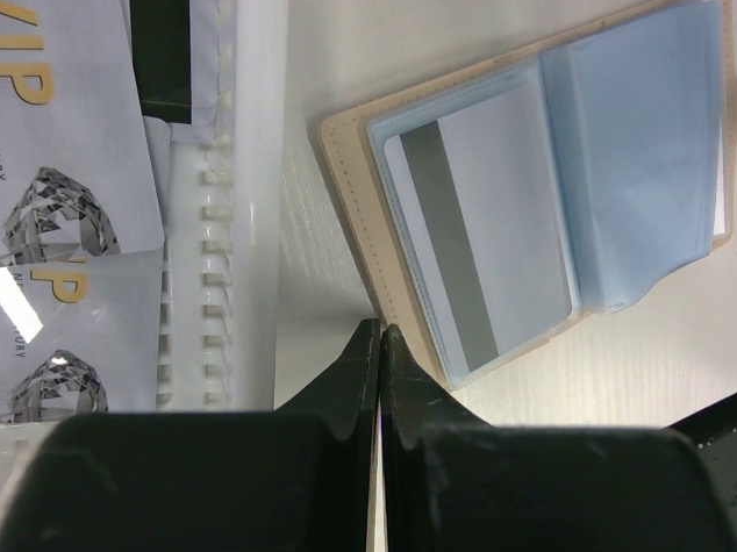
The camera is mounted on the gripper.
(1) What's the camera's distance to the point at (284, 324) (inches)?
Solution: I'd estimate 5.8 in.
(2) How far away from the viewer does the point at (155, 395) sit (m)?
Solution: 0.138 m.
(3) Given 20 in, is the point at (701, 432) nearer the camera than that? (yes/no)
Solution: yes
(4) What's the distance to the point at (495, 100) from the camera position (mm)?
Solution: 141 mm.
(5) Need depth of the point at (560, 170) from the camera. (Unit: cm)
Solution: Looks like 15.5 cm.
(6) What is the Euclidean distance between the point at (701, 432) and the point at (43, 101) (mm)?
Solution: Just about 310 mm.
